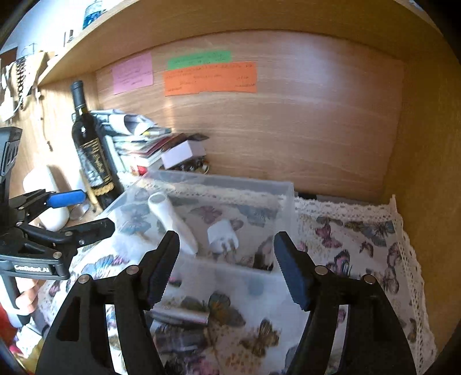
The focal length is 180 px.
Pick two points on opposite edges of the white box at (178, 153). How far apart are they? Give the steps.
Actual size ≈ 8.9 cm
Opposite edges: (162, 160), (202, 145)
Size in pixels = √((202 − 162)² + (160 − 145)²) = 43 px
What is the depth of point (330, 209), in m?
0.296
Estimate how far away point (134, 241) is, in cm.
25.7
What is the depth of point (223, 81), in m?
0.300
